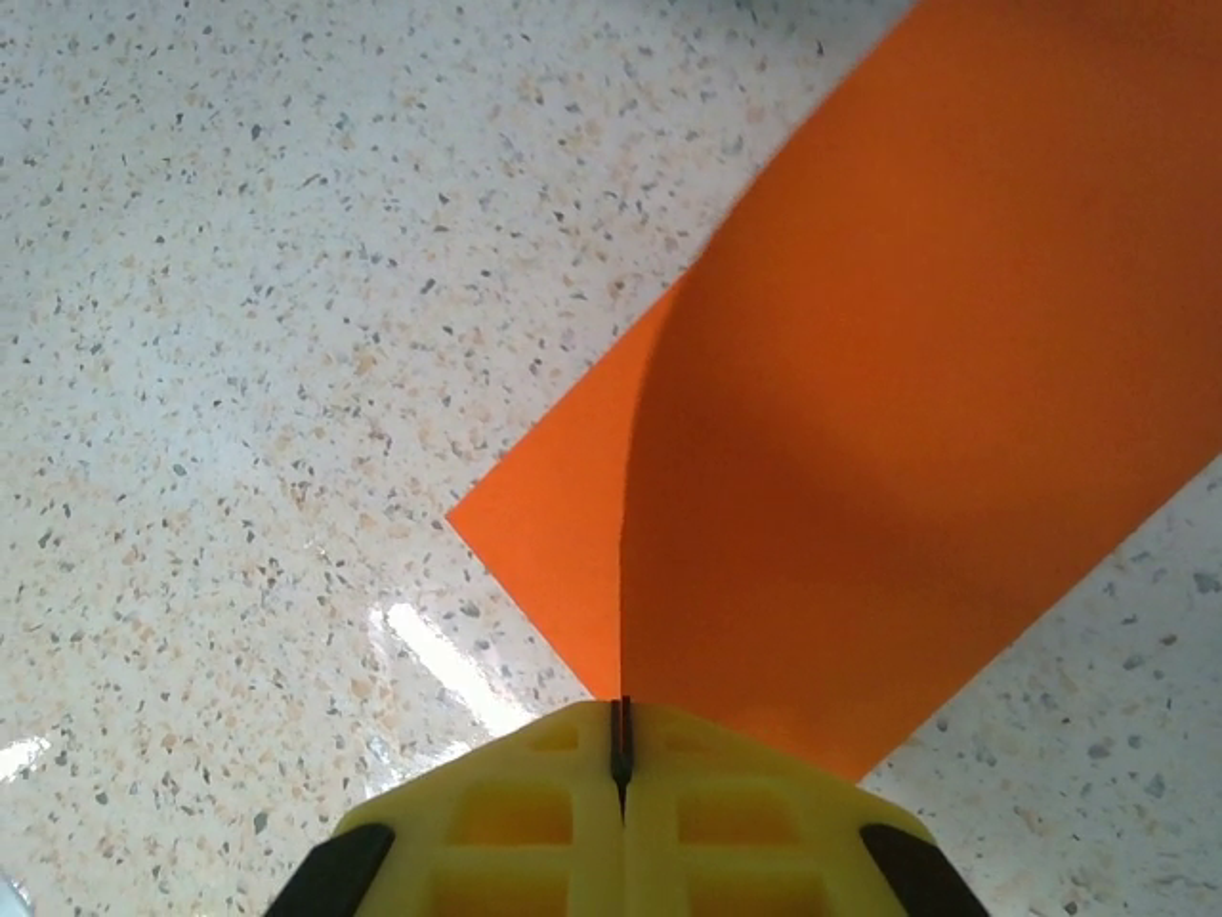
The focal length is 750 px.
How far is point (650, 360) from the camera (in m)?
0.162
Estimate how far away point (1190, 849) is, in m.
0.125
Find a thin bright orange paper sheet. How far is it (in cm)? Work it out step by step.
Location: (936, 362)
Edge pixels: (748, 194), (1112, 545)
Apparent size = √((1112 − 748)² + (545 − 194)²) = 506 px
Real size ≈ 9.8 cm
Depth = focal length × real size ÷ apparent size = 750 × 9.8 ÷ 506 = 14.5 cm
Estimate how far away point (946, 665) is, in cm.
13.7
